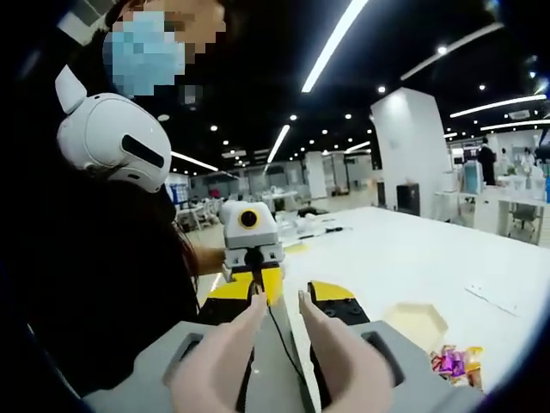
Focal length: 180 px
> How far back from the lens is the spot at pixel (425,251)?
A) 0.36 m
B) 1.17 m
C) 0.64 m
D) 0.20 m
C
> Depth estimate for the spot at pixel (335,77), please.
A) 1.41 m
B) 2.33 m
B
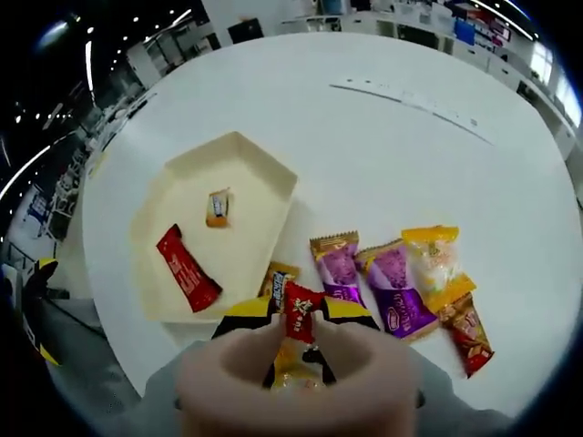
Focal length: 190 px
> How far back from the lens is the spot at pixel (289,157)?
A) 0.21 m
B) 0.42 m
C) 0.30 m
A
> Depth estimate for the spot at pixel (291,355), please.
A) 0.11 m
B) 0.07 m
A
